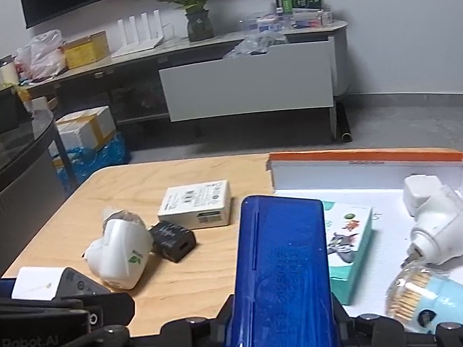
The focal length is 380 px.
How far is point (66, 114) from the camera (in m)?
1.411
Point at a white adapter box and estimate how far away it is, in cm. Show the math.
Position in the image: (202, 204)
Opposite edges: (158, 211), (230, 202)
Apparent size = sqrt((230 - 158)^2 + (211 - 202)^2) = 73 px
Real size ≈ 8.1 cm
Distance from the camera = focal length * real size / apparent size = 380 * 8.1 / 73 = 42.2 cm
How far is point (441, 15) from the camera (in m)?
1.383
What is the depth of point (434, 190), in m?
0.360
